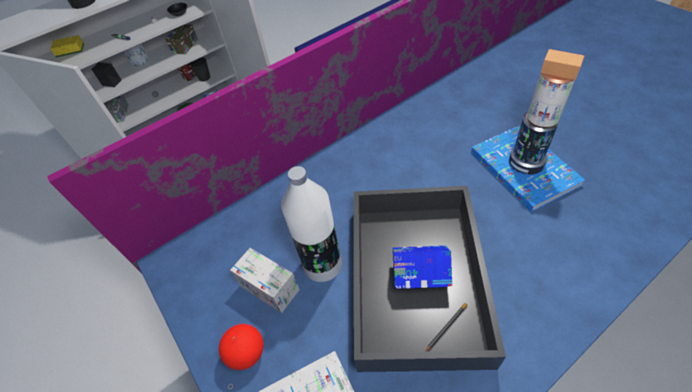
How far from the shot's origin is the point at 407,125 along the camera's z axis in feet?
3.92

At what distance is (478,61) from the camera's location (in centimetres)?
134.9

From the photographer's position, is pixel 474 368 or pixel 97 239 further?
pixel 97 239

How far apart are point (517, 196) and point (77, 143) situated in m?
1.64

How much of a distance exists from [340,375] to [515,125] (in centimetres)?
81.1

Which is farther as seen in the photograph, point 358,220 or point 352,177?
point 352,177

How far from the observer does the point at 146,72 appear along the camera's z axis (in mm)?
1783

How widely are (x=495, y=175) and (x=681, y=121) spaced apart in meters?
0.54

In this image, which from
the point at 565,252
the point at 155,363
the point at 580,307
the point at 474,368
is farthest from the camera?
the point at 155,363

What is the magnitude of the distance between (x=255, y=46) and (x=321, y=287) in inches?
43.31

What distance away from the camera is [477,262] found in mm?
831

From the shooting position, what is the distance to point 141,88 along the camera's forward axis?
6.461 ft

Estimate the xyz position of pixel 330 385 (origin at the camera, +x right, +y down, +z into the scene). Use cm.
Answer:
(-2.9, 34.6, 76.1)

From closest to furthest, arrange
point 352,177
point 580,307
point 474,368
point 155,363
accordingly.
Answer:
point 474,368, point 580,307, point 352,177, point 155,363

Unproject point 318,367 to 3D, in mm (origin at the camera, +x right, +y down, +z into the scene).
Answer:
(-52, 322, 782)

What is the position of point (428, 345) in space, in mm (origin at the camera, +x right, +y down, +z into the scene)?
(157, 287, 796)

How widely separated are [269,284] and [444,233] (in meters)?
0.41

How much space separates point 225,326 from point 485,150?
757 millimetres

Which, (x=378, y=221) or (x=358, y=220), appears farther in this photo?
(x=378, y=221)

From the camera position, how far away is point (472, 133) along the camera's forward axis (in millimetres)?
1149

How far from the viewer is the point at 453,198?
0.96 m

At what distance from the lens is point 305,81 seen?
38.68 inches

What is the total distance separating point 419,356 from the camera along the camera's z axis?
721mm
